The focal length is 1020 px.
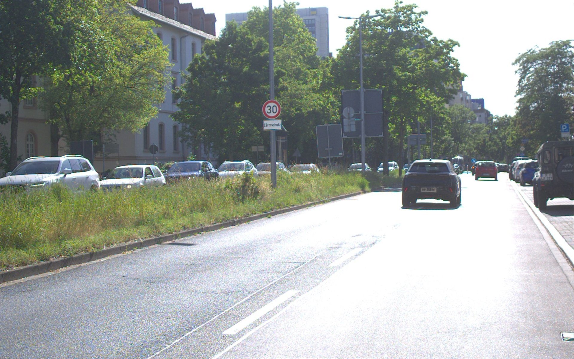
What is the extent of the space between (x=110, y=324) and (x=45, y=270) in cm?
431

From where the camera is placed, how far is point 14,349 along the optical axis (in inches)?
322

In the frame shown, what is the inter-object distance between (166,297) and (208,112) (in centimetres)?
5991

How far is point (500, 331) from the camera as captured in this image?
9449mm

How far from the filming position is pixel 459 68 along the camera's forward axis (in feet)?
214

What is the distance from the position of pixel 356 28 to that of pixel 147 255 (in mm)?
52039

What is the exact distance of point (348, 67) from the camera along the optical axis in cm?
6457

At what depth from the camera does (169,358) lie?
7868 mm

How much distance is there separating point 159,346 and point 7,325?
1.97 m

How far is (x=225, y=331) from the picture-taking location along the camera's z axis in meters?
9.17

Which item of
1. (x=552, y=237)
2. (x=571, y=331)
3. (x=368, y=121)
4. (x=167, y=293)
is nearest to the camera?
(x=571, y=331)

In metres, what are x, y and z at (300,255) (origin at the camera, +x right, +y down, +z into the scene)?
(0.24, 1.26, 16.30)

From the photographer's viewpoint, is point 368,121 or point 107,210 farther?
point 368,121

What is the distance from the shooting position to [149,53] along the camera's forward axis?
248 ft

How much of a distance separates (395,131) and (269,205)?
41292mm

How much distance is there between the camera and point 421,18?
65103 mm

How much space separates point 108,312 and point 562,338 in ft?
14.5

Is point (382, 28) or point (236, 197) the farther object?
point (382, 28)

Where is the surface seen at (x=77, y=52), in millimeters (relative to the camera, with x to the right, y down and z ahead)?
(-9377, -5535, 46255)

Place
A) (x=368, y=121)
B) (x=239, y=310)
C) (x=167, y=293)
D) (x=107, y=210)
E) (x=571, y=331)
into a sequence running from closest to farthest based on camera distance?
(x=571, y=331) < (x=239, y=310) < (x=167, y=293) < (x=107, y=210) < (x=368, y=121)

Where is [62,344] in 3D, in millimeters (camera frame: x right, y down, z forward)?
(-1835, 1378, 8446)

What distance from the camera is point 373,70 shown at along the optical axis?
63658 mm

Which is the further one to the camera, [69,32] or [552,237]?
[69,32]
